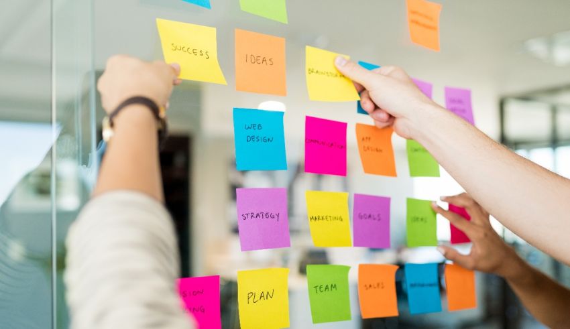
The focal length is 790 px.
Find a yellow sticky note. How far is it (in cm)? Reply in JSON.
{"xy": [191, 50], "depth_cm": 90.0}
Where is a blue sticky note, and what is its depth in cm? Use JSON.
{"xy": [259, 140], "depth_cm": 95.8}
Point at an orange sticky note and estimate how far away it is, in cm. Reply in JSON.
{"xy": [260, 63], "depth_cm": 96.8}
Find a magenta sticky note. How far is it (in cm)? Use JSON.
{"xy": [262, 218], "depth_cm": 95.3}
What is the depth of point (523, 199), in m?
0.937
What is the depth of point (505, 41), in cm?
130.3
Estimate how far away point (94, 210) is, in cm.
67.9
